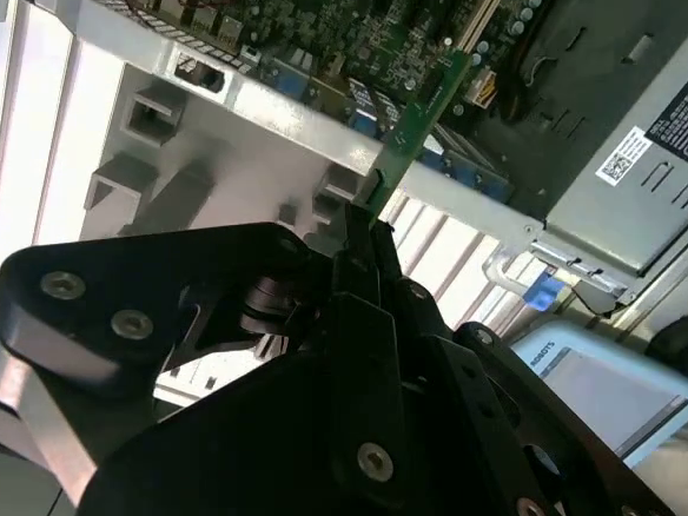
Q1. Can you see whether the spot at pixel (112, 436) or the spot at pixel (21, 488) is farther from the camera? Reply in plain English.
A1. In this photo, of the spot at pixel (112, 436) and the spot at pixel (21, 488), the more distant one is the spot at pixel (21, 488).

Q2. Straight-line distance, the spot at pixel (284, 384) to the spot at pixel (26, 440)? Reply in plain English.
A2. Between the spot at pixel (284, 384) and the spot at pixel (26, 440), the distance is 4.5 centimeters.

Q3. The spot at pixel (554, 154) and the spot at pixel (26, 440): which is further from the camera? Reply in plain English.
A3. Given the spot at pixel (554, 154) and the spot at pixel (26, 440), the farther one from the lens is the spot at pixel (554, 154).

